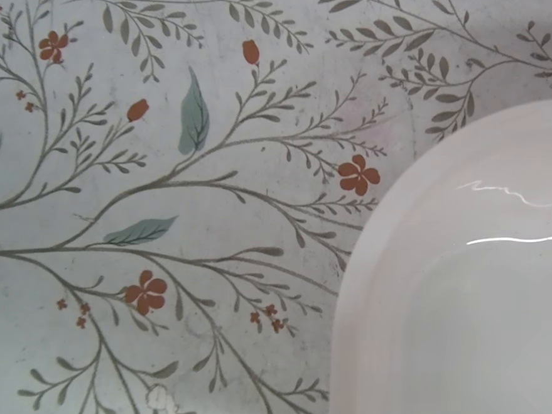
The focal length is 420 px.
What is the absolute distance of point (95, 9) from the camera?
20.7 cm

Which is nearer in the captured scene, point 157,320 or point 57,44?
point 157,320

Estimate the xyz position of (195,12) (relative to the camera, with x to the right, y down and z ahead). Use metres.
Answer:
(-0.030, -0.073, 0.193)

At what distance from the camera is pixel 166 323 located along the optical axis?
0.552 ft

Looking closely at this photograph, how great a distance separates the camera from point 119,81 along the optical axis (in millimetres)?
196

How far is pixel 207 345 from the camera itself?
6.35 inches

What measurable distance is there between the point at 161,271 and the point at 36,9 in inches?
4.86

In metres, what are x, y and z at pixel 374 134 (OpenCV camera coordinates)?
(0.038, -0.025, 0.158)

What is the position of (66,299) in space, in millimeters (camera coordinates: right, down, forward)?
(-79, 35, 183)

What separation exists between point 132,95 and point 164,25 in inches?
1.18

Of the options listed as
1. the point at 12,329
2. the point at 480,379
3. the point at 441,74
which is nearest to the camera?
the point at 480,379

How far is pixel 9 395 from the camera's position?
18.1 centimetres

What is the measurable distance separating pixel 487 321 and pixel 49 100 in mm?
193

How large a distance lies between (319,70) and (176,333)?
0.11 meters

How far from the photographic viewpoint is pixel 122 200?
7.26 inches

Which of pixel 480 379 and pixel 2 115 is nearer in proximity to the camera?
pixel 480 379

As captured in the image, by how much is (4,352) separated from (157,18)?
14.0 centimetres

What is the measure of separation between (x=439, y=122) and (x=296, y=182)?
0.06m

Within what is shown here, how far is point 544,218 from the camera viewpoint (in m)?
0.13

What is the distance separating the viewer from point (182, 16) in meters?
0.19

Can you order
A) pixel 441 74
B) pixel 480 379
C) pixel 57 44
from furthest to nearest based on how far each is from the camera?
1. pixel 57 44
2. pixel 441 74
3. pixel 480 379

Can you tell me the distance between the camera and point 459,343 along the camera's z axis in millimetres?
128

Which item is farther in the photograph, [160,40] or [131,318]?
[160,40]
